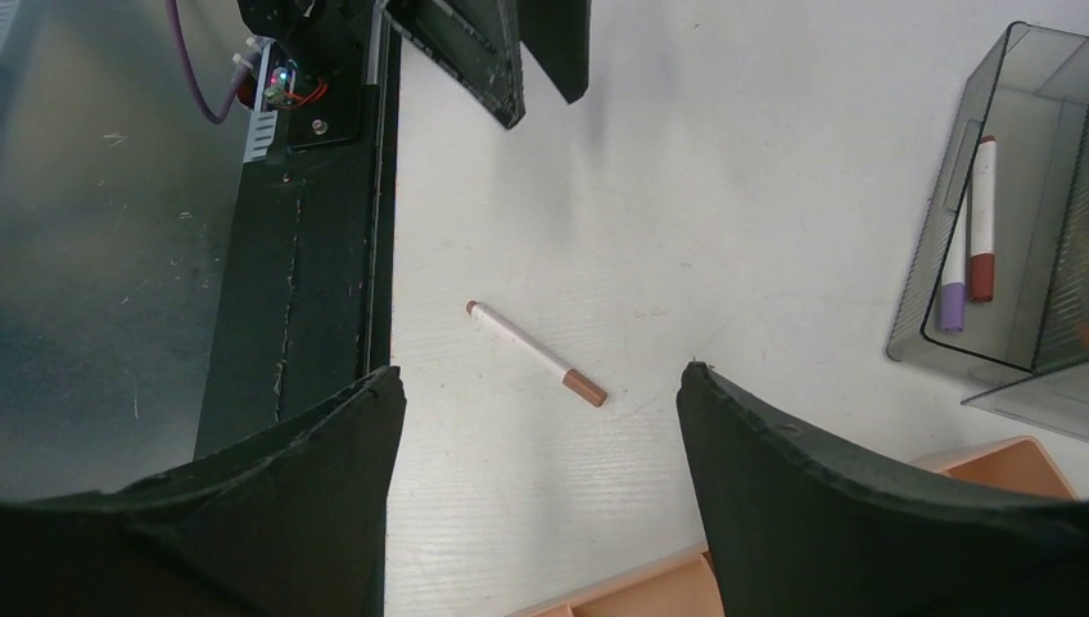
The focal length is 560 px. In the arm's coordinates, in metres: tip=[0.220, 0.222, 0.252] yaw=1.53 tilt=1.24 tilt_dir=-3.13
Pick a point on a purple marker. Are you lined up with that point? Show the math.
Purple marker: pixel (950, 309)
Where the gripper would land if lowered vertically: (601, 464)
Offset right in the image ≈ 0.229 m
Offset up in the image ≈ 0.091 m
Image right, in the arm's axes = (cos(yaw), sin(yaw)) = (cos(1.53), sin(1.53)) = (0.041, 0.999)
Image up, in the arm's axes = (-sin(yaw), cos(yaw)) = (-0.999, 0.041)
Move = offset right × image right + offset up × image up = 0.229 × (0.041, 0.999) + 0.091 × (-0.999, 0.041) = (-0.082, 0.233) m
Goal = tip + move = (0.220, 0.222) + (-0.082, 0.233) = (0.138, 0.455) m
Length of the move = √((-0.082)² + 0.233²) = 0.247 m
Lined up (within 0.02 m)? 0.247 ≥ 0.02, so no
